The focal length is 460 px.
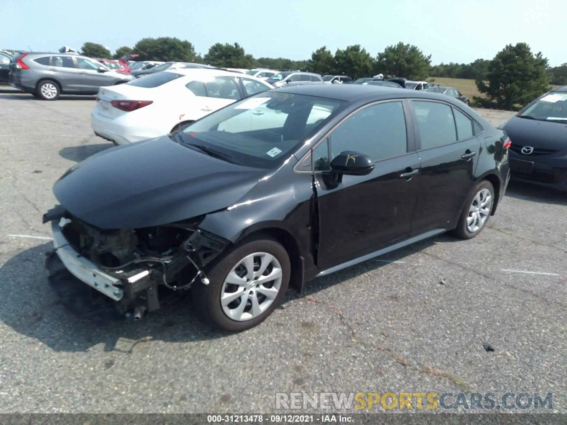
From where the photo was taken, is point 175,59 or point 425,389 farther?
point 175,59

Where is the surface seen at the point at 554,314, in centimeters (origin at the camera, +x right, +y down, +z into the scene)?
(226, 86, 384)

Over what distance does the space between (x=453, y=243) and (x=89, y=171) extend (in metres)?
3.86

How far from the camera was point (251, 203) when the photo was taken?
309cm

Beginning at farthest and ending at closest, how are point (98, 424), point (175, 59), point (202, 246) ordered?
1. point (175, 59)
2. point (202, 246)
3. point (98, 424)

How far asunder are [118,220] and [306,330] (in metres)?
1.53

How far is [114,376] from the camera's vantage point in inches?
108

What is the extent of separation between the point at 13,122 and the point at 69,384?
964cm

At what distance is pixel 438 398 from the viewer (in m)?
2.81

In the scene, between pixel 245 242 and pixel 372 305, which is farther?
pixel 372 305

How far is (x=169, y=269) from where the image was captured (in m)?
2.84

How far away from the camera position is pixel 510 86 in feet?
101

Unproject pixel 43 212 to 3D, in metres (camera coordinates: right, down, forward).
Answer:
(-2.64, 0.00, 5.04)

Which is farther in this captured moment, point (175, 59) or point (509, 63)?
point (175, 59)

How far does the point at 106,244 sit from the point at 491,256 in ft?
12.9

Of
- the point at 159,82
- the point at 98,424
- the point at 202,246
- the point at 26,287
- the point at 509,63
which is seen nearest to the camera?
the point at 98,424

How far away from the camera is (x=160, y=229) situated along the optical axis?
9.95 feet

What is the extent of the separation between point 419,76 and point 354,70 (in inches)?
231

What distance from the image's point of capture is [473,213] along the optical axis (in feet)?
17.0

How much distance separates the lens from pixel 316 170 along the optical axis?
3486 millimetres

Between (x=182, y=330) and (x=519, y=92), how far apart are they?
33257 millimetres

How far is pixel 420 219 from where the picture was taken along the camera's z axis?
439 cm

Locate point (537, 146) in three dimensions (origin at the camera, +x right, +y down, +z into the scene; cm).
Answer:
(400, -103, 722)
